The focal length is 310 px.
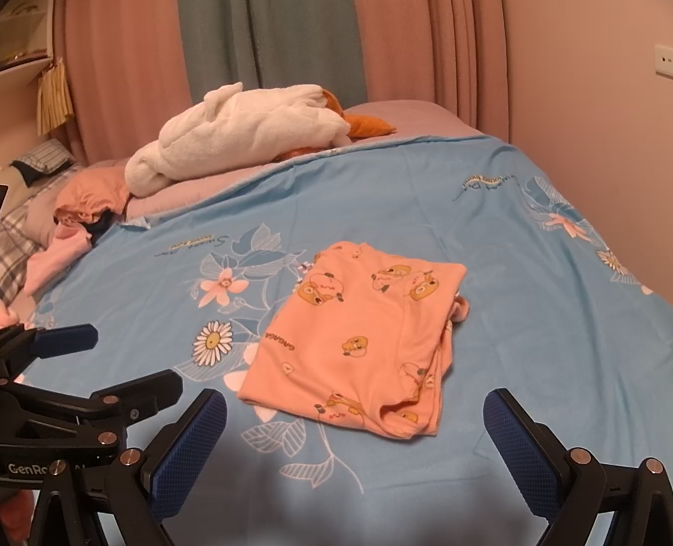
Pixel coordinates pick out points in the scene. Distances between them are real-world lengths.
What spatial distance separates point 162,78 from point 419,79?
118.9 centimetres

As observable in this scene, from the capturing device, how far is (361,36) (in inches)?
40.46

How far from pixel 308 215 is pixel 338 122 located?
284 mm

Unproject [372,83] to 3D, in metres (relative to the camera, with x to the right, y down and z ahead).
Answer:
(0.142, -0.848, 1.158)

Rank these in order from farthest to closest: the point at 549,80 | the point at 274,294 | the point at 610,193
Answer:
1. the point at 549,80
2. the point at 610,193
3. the point at 274,294

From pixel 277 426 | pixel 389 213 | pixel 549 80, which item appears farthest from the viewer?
pixel 549 80

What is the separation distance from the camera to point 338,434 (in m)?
0.214

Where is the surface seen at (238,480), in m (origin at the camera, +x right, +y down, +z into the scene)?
(-0.080, 0.158, 0.186)

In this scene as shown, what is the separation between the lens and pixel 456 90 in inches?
45.70

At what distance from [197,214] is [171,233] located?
72 millimetres

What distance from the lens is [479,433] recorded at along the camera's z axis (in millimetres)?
192

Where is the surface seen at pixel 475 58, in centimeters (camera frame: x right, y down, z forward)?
(61.5, -102.8, 105.0)

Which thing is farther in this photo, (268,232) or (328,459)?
(268,232)

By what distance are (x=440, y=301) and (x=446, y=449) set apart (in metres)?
0.124

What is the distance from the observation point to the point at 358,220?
0.506 metres

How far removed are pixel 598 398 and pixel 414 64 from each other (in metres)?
1.399

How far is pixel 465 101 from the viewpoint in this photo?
3.876ft

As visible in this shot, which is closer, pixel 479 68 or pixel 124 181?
pixel 124 181

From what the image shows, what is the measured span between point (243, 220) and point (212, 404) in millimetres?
530

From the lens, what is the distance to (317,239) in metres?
0.476

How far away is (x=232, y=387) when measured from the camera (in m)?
0.265

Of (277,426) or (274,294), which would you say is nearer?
(277,426)

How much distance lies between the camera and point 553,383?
0.679 ft
